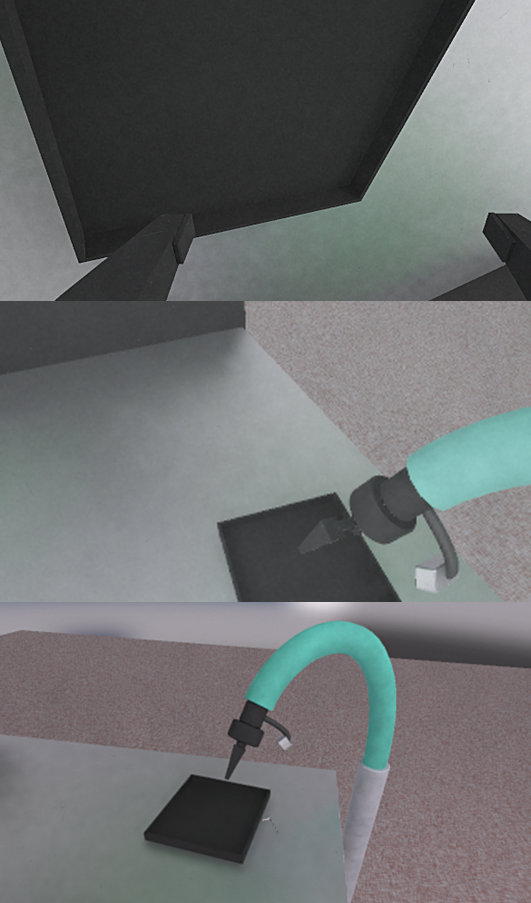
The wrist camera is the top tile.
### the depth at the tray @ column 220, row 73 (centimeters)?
21

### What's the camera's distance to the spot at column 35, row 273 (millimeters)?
277

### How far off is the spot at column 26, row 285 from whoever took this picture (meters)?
0.28

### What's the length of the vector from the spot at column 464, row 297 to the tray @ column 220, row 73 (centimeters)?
112

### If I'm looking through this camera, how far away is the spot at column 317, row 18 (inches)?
8

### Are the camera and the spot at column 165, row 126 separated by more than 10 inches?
nope

